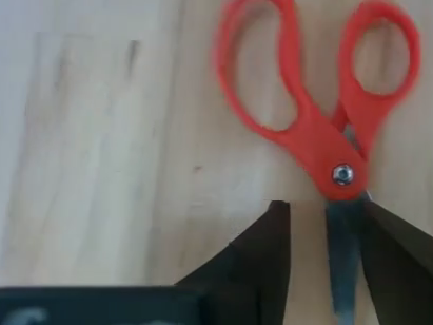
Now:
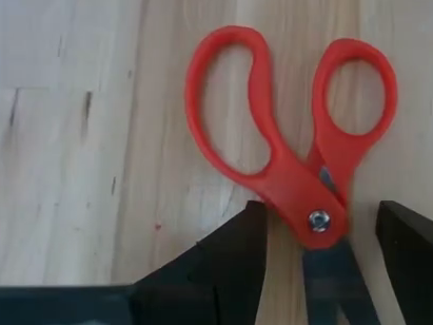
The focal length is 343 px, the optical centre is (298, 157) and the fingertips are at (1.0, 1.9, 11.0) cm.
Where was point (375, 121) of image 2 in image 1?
[400, 81]
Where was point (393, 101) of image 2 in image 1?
[417, 61]
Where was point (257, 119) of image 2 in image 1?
[284, 76]
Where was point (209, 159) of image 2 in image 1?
[237, 115]
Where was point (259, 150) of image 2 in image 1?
[288, 110]
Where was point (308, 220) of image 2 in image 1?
[332, 173]
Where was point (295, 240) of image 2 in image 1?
[320, 192]
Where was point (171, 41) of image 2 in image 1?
out of view
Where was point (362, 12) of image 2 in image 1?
out of view
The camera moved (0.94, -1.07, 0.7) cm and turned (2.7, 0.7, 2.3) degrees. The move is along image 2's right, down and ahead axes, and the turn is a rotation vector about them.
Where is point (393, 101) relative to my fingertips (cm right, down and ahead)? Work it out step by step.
In image 1: (417, 61)
Lens distortion: small
Corrected for the turn = (417, 61) rotated by (-2.7, -0.7, -2.3) degrees = (407, 74)
Parallax in y = 74 - 101 = -27 px
Pixels from centre = 74 - 157 = -83 px
Depth = (focal length * move down - pixels from centre * move ahead) / parallax = (343 * (-1.07) - (-83) * 0.7) / (-27) = (-367.01 - (-58.1)) / (-27) = -308.91 / (-27) = 11.4 cm
Right of the camera = (x - centre x) * depth / focal length = (393 - 298) * 11.4 / 343 = 3.2 cm
Down from the camera = (y - centre y) * depth / focal length = (101 - 157) * 11.4 / 343 = -1.9 cm
From the fingertips = (right, down, depth) - fingertips = (3.2, -1.9, 11.4) - (1.0, 1.9, 11.0) = (2.2, -3.8, 0.4) cm
Would closing now pinch that exact spot? no
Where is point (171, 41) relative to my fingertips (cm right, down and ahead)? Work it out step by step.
In image 1: out of view, so can't triangulate
Depth by eye ≈ 11.5 cm
Right of the camera = (x - centre x) * depth / focal length = (171 - 298) * 11.5 / 343 = -4.3 cm
Down from the camera = (y - centre y) * depth / focal length = (41 - 157) * 11.5 / 343 = -3.9 cm
From the fingertips = (right, down, depth) - fingertips = (-4.3, -3.9, 11.5) - (1.0, 1.9, 11.0) = (-5.3, -5.8, 0.5) cm
Would closing now pinch that exact spot? no
